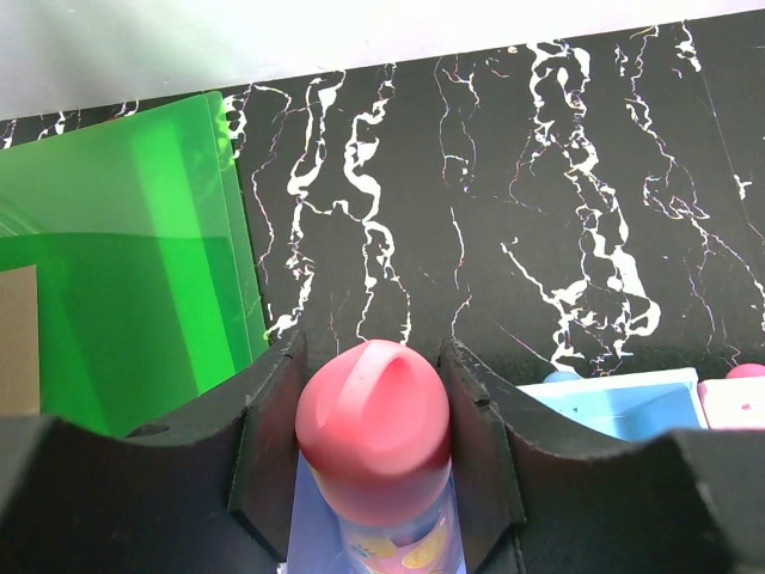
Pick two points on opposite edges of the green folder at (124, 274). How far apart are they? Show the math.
Real size ≈ 14.7 cm
Opposite edges: (38, 299), (247, 240)
Apparent size = √((247 - 38)² + (299 - 240)²) = 217 px
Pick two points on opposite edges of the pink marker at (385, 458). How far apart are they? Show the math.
Real size ≈ 3.5 cm
Opposite edges: (311, 466), (449, 453)
Apparent size = √((449 - 311)² + (466 - 453)²) = 139 px
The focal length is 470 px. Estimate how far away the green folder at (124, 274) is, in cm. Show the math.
Distance from the camera = focal length × real size / apparent size = 470 × 14.7 / 217 = 31.8 cm
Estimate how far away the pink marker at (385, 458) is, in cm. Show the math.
Distance from the camera = focal length × real size / apparent size = 470 × 3.5 / 139 = 11.8 cm
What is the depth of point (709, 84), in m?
0.284
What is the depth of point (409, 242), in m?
0.282
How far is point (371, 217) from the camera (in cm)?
29.4
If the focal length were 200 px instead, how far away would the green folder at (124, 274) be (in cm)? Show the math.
Distance from the camera = focal length × real size / apparent size = 200 × 14.7 / 217 = 13.5 cm
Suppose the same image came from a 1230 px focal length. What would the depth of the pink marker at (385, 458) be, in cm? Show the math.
Distance from the camera = focal length × real size / apparent size = 1230 × 3.5 / 139 = 31.0 cm
